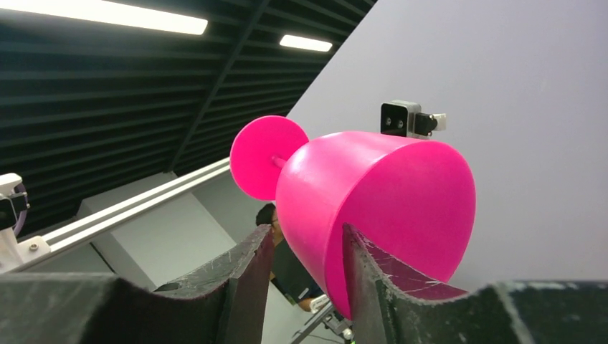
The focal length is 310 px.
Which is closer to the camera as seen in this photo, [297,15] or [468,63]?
[468,63]

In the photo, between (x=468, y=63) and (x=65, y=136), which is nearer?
(x=468, y=63)

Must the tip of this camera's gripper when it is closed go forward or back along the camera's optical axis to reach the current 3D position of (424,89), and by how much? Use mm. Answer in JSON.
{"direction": "forward", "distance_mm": 511}

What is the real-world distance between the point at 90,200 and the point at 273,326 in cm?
203.0

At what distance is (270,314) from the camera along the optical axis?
3.090 m

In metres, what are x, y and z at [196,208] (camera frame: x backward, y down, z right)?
(-3.212, 0.330, -1.176)

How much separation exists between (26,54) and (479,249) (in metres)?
1.940

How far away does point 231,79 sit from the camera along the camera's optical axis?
106.34 inches

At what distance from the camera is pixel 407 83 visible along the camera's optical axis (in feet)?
2.197

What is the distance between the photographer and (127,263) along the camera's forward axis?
8.740 ft

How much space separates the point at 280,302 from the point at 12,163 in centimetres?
240.8

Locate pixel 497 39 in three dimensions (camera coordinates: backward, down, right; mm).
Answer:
(-574, -255, 350)

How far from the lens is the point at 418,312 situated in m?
0.047

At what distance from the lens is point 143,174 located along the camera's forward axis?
298.7cm

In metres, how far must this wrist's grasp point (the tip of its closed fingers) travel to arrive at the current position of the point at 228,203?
3.487

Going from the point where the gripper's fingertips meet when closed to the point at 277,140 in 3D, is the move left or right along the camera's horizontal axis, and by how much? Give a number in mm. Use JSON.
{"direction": "left", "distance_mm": 25}

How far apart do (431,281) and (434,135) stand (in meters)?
0.658

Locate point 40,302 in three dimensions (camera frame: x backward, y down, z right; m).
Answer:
(-0.032, 0.013, -0.028)

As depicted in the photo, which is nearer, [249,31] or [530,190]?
[530,190]

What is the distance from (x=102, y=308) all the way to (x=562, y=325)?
0.153 feet

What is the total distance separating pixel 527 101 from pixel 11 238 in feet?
2.783

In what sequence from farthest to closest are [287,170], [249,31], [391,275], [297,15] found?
[297,15]
[249,31]
[287,170]
[391,275]

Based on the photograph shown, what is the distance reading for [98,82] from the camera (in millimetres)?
1768

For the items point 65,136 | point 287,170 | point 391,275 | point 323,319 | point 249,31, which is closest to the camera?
point 391,275

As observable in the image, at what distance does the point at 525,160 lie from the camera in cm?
61.4

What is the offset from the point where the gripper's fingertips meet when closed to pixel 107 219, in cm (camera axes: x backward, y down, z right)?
(-36.8, 4.6, -33.8)

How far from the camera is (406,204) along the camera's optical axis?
0.156 metres
